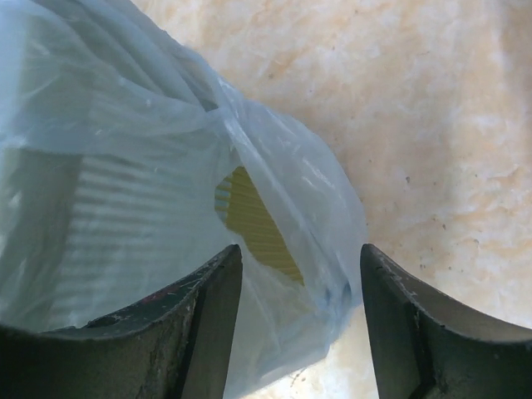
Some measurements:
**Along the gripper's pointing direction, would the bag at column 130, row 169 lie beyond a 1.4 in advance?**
No

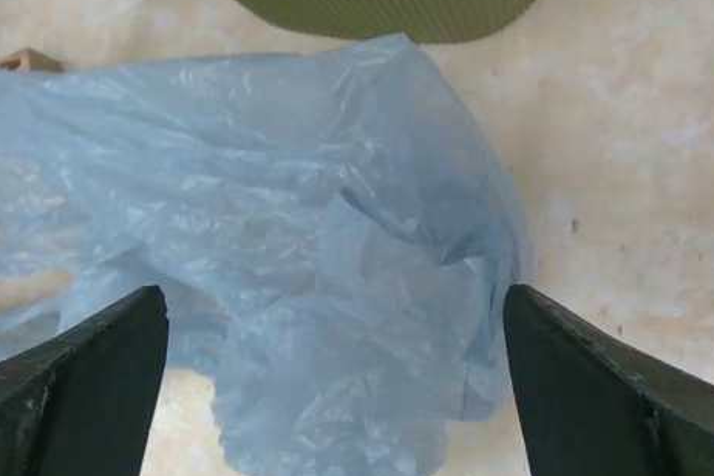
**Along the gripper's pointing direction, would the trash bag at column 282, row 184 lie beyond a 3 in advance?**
Yes

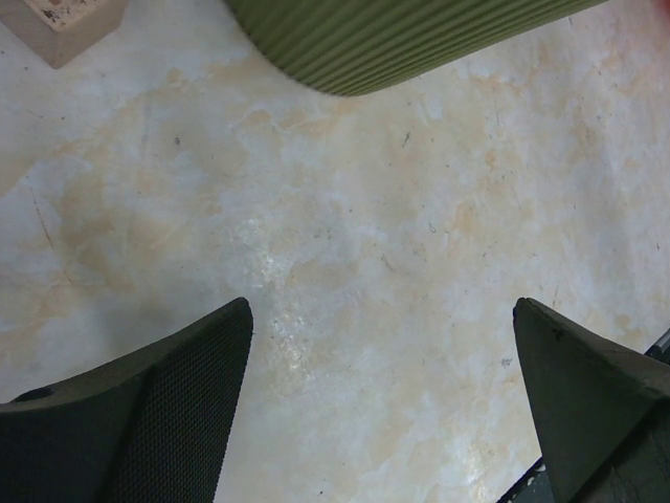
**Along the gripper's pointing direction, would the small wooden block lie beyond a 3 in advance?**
No

